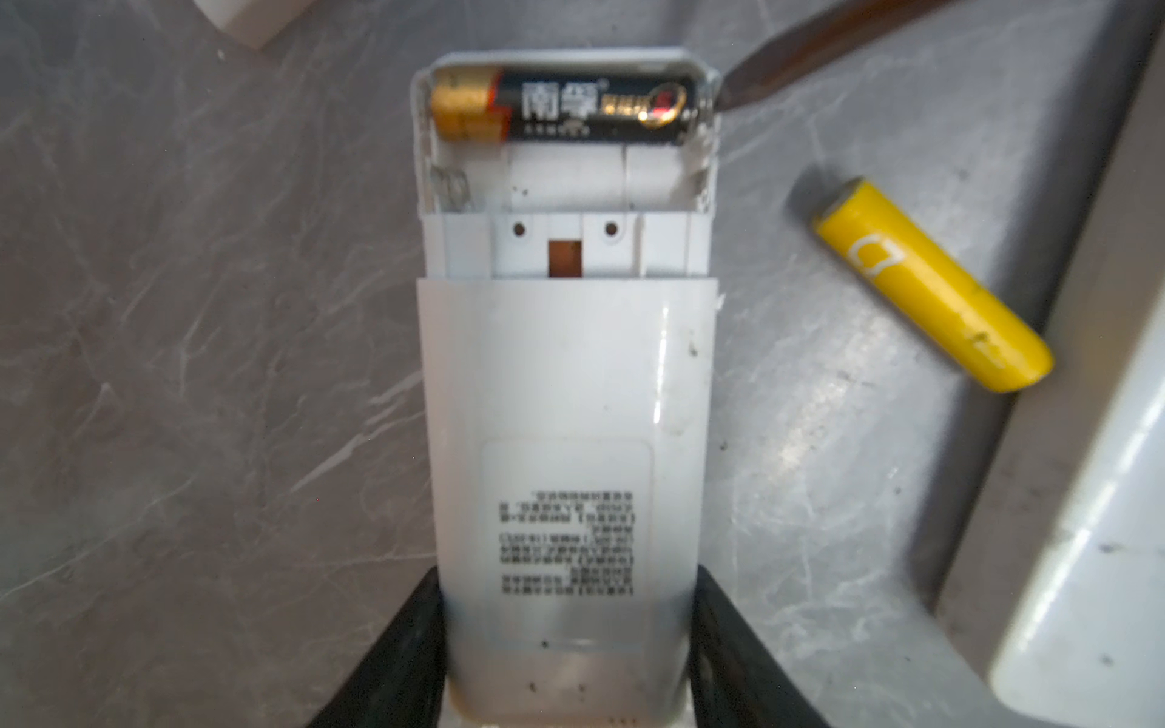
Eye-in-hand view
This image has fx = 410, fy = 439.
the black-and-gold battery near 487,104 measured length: 4 cm
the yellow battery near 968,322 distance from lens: 7 cm
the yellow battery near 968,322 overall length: 4 cm
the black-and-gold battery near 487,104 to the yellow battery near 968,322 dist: 9 cm
